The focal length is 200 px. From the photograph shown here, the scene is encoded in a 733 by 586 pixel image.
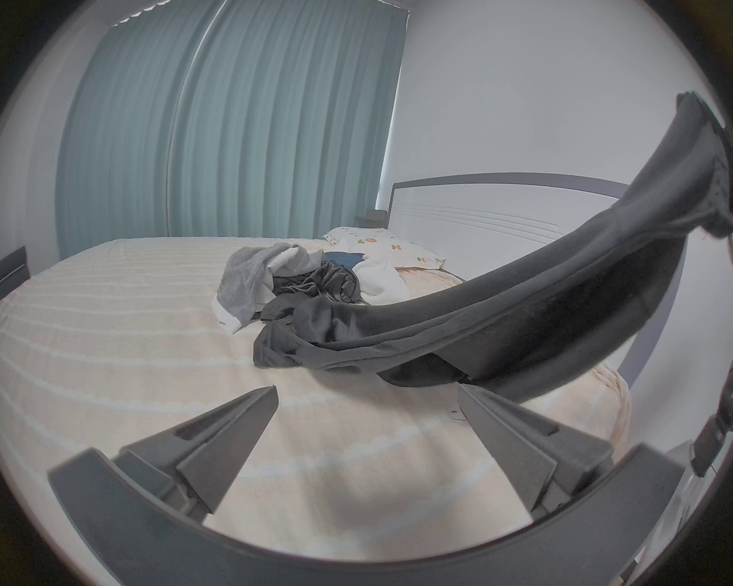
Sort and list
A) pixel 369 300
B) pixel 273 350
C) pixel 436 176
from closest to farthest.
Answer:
1. pixel 273 350
2. pixel 369 300
3. pixel 436 176

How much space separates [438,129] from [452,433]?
128.5cm

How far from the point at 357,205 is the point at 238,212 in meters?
0.981

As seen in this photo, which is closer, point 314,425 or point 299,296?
point 314,425

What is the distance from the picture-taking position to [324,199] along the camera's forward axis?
59.51 inches

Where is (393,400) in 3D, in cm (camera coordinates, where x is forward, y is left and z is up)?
(23.5, -3.6, -13.9)

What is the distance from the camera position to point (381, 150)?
4.754ft

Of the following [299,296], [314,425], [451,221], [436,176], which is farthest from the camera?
[436,176]

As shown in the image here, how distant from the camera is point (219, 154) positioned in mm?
1055

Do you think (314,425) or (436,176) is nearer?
(314,425)

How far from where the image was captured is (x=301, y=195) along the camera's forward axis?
1413 millimetres

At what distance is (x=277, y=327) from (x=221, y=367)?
104 mm

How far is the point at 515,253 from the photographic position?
1.758 feet

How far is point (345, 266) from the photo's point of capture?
472 millimetres

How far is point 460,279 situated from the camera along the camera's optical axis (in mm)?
765

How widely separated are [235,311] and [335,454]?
288 mm

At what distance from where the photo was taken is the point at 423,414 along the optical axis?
216mm

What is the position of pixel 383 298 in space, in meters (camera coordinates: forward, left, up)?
(0.442, -0.039, -0.013)

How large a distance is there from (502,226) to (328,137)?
142.7 cm

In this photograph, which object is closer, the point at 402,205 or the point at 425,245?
the point at 425,245

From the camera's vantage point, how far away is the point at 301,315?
310mm

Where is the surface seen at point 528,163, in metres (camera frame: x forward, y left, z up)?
(0.454, -0.528, 0.419)

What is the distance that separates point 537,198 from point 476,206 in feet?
0.825
